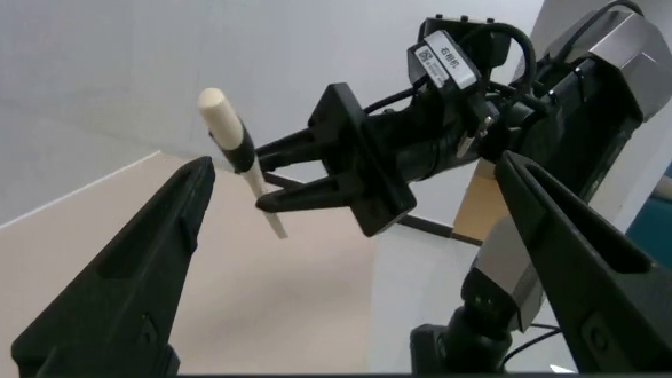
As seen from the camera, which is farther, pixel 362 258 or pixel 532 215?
pixel 362 258

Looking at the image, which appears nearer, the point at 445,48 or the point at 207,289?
the point at 445,48

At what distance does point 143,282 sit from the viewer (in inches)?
3.08

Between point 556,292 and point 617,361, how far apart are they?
0.074 ft

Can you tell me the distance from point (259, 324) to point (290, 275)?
146mm

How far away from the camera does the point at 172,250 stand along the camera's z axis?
0.308ft

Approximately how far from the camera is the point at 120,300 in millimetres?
72

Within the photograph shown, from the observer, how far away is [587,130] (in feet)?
1.333

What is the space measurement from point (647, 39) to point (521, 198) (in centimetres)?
38.0

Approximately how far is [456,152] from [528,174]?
0.684 ft

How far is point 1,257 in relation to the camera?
0.531 meters

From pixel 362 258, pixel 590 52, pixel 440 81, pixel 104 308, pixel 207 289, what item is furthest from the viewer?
pixel 362 258

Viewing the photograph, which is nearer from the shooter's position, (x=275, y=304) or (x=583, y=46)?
(x=583, y=46)

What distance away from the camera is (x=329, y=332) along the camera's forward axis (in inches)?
22.86

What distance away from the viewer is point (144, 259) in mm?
83

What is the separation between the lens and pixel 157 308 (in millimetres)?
84

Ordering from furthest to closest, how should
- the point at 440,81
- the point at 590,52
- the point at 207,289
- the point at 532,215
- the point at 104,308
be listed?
the point at 207,289 > the point at 590,52 > the point at 440,81 > the point at 532,215 > the point at 104,308

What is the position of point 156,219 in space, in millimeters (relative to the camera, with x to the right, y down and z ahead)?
(-46, 8, 95)

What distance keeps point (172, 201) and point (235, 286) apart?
550mm

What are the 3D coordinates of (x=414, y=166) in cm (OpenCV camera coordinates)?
(6.1, -1.7, 29.3)

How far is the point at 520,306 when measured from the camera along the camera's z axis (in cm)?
45.6

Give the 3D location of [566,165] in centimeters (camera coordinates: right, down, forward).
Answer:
(25.7, -2.6, 41.9)

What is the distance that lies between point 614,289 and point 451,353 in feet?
1.600
